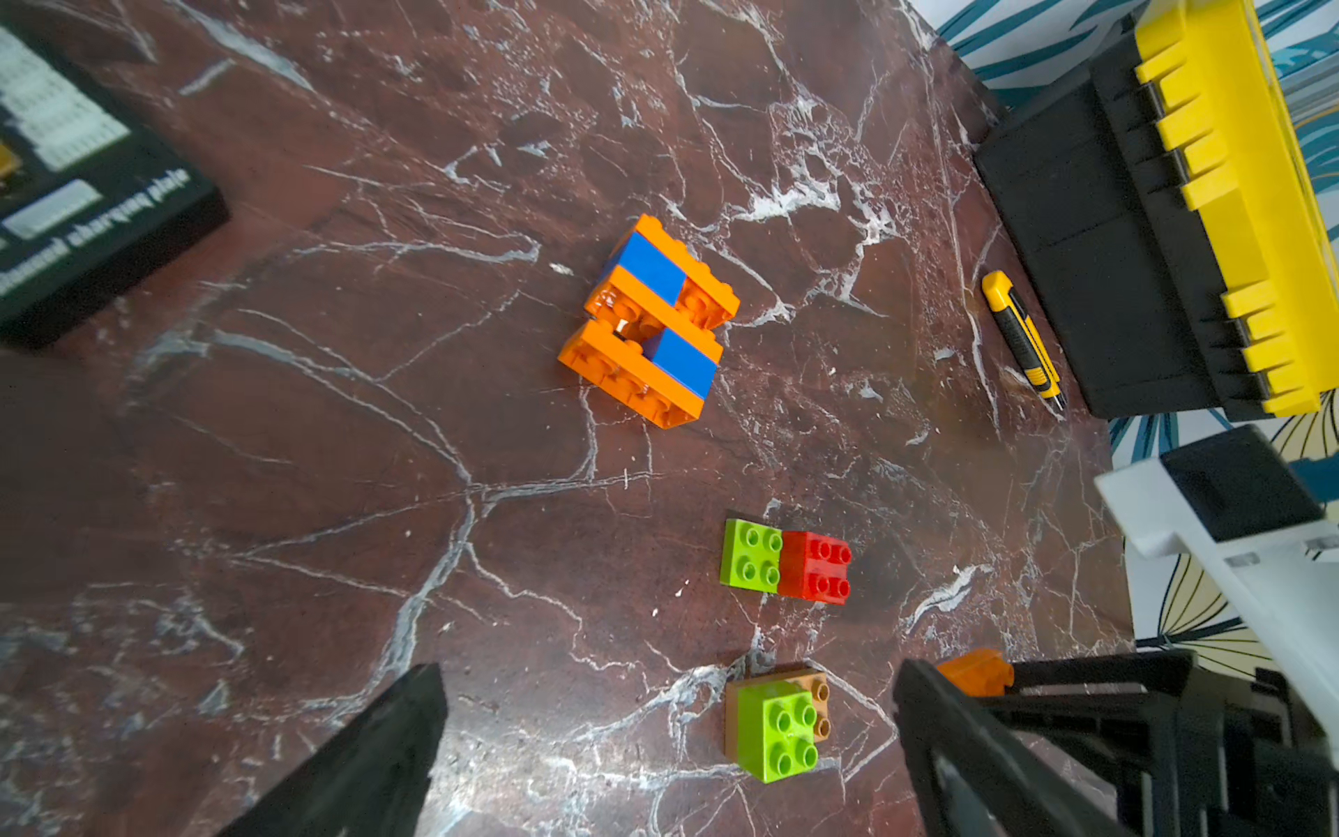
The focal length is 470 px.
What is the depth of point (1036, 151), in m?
0.443
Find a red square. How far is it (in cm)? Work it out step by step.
Location: (816, 559)
Edge pixels: (780, 564), (846, 570)
Apparent size = √((846 - 780)² + (570 - 564)²) = 66 px
Real size ≈ 3.6 cm
Depth = focal length × real size / apparent size = 470 × 3.6 / 66 = 25.6 cm
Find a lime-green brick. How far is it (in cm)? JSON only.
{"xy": [750, 556], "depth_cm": 24.6}
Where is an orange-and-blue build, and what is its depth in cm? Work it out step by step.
Location: (648, 353)
Edge pixels: (594, 290), (721, 356)
Apparent size = √((721 - 594)² + (356 - 290)²) = 143 px
Real size ≈ 6.6 cm
Depth = focal length × real size / apparent size = 470 × 6.6 / 143 = 21.7 cm
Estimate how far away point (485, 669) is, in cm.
18.2
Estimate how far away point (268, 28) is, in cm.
17.7
